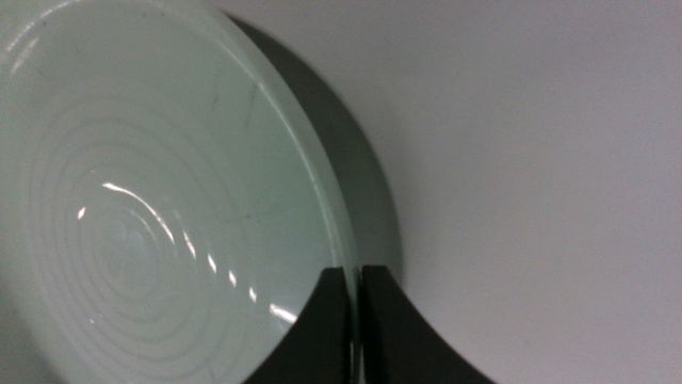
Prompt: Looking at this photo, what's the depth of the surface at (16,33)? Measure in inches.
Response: 8 inches

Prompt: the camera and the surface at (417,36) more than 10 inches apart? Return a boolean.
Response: false

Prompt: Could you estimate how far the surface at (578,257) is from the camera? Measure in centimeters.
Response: 18 centimeters

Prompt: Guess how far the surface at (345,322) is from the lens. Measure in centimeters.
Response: 10 centimeters

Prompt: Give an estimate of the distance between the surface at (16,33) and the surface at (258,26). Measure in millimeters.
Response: 107 millimeters

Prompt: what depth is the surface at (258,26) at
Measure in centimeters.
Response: 18 centimeters

